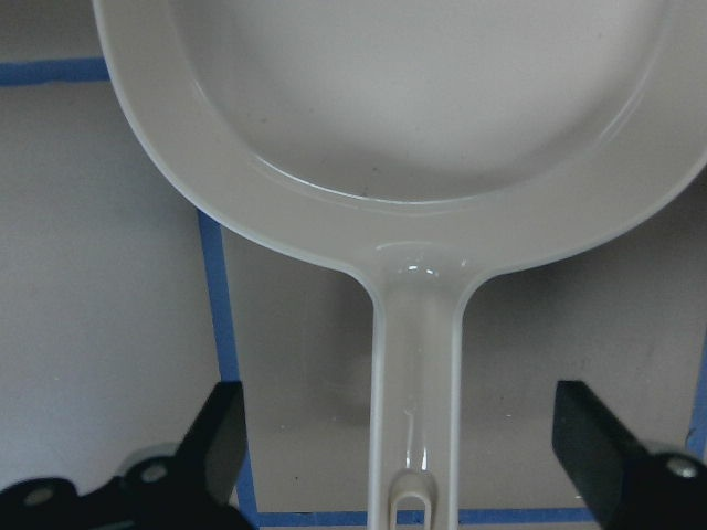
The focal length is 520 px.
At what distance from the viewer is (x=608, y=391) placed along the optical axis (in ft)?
0.846

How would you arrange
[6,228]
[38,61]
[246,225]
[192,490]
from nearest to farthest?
[192,490] < [246,225] < [38,61] < [6,228]

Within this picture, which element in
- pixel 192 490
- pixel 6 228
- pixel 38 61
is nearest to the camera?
pixel 192 490

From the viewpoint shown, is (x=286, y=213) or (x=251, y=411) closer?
(x=286, y=213)

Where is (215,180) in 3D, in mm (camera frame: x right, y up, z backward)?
(-58, 33, -204)

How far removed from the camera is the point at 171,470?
97 mm

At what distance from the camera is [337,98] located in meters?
0.216

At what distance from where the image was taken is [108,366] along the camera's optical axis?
0.262 metres

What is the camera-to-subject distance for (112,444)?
10.83 inches

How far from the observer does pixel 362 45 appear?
210mm

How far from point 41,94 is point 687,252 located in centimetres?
29.7

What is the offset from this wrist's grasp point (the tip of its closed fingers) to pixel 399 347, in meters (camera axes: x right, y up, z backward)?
(0.003, 0.006, -0.042)

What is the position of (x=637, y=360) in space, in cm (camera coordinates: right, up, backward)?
(13.5, -4.8, -25.3)

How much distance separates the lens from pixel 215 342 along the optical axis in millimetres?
256

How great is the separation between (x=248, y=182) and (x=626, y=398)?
211 mm

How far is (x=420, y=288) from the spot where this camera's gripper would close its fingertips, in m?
0.054

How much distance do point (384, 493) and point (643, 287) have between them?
0.151 metres

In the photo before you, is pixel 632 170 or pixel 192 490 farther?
pixel 632 170

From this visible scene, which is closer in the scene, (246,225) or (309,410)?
(246,225)

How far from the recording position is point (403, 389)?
0.201 m

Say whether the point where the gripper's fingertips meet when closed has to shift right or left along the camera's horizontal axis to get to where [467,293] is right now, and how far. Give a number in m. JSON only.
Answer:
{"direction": "right", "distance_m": 0.030}

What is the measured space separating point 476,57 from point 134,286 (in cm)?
18.7

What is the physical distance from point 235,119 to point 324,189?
0.047 meters

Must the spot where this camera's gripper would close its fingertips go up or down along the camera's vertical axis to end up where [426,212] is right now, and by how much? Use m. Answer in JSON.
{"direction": "up", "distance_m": 0.061}

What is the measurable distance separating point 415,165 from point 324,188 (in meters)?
0.041

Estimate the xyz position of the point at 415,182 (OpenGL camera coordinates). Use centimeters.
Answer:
(2.3, 3.6, -22.7)

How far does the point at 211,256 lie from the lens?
244 millimetres
